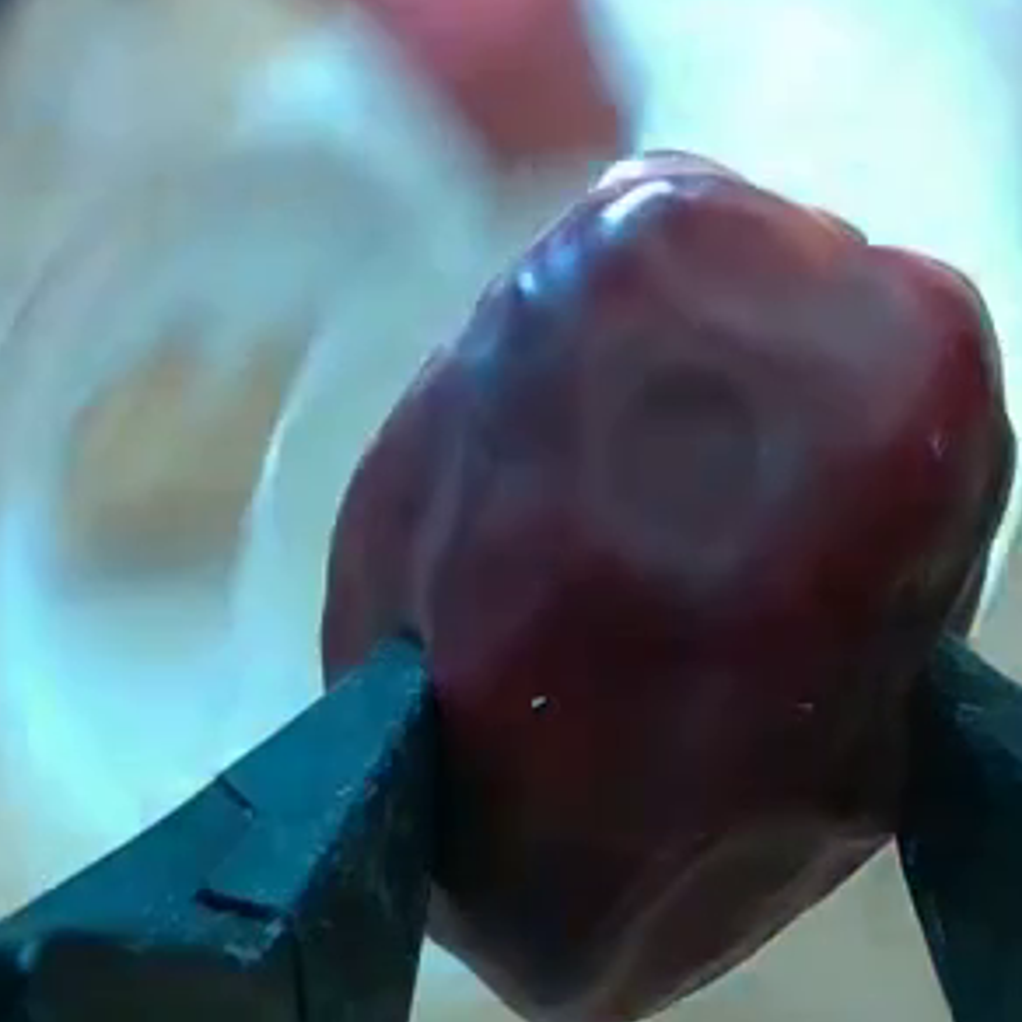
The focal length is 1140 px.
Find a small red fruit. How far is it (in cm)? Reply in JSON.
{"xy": [673, 582], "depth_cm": 8.3}
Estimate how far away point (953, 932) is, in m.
0.089
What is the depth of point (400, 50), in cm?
31.2
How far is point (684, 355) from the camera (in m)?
0.086
